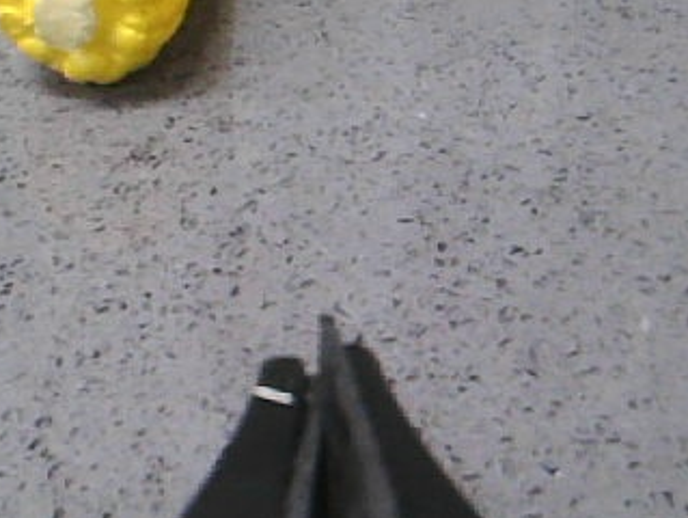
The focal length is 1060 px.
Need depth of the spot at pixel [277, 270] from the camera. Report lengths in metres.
roughly 0.211 m
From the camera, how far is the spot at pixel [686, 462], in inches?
roughly 7.0 in
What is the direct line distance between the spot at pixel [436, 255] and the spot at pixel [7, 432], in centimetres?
roughly 8.8 cm
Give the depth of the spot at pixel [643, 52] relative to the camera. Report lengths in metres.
roughly 0.277 m
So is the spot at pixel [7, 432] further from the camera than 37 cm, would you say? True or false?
false
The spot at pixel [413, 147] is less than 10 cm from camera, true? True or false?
false
